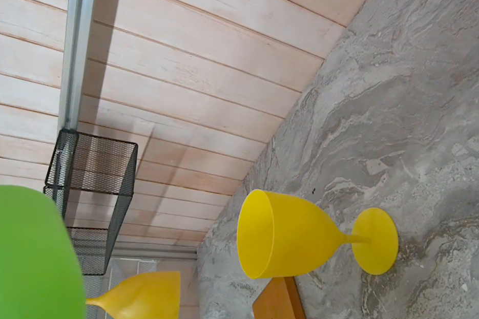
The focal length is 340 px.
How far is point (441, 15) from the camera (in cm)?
39.2
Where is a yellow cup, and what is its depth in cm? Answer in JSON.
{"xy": [291, 236], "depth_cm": 33.1}
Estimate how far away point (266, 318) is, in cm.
59.4
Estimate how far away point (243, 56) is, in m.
0.599
